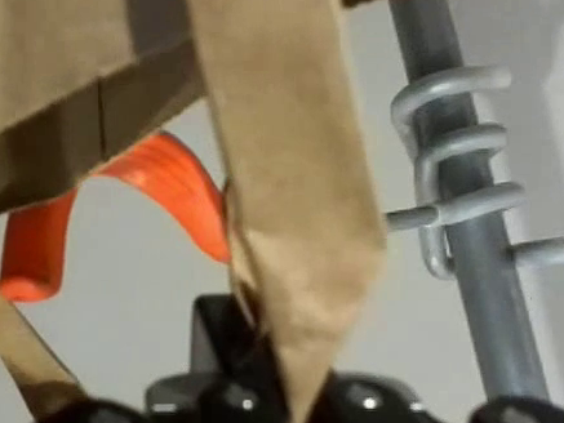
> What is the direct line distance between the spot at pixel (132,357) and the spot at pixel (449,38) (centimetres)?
41.9 centimetres.
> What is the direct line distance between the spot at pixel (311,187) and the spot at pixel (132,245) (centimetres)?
70.2 centimetres.
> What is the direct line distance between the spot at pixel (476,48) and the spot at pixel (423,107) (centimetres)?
15.9 centimetres.
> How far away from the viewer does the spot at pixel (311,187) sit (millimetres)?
129 millimetres.
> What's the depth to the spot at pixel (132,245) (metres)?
0.817 metres.
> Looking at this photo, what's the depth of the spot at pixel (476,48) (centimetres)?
66.5 centimetres.
